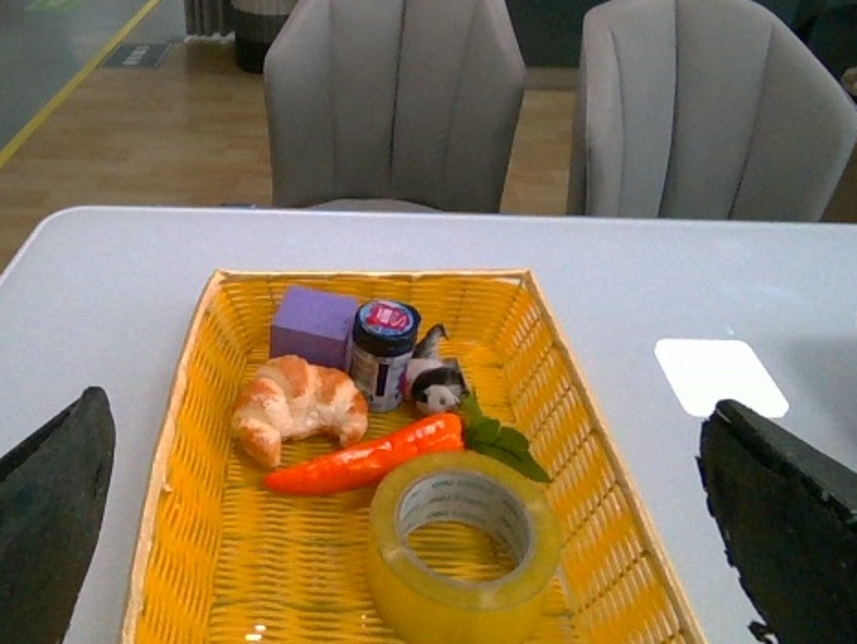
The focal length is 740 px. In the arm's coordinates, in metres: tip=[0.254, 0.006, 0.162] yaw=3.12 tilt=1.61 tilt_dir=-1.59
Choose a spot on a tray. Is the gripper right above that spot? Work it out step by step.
Tray: at (241, 586)
Where the gripper would land: below the image
Error right in the image ~ -0.053 m
Error up in the image ~ 0.214 m
Image right, in the arm's axes = (cos(yaw), sin(yaw)) = (cos(3.12), sin(3.12)) = (-1.000, 0.022)
Image up, in the arm's axes = (-sin(yaw), cos(yaw)) = (-0.022, -1.000)
Move = error right * image right + error up * image up = -0.053 * (-1.000, 0.022) + 0.214 * (-0.022, -1.000) = (0.048, -0.215) m
Goal = tip + move = (0.254, 0.006) + (0.048, -0.215) = (0.302, -0.209) m
Length of the move = sqrt(0.048**2 + (-0.215)**2) = 0.220 m
Lined up (within 0.02 m)? 0.220 >= 0.02, so no
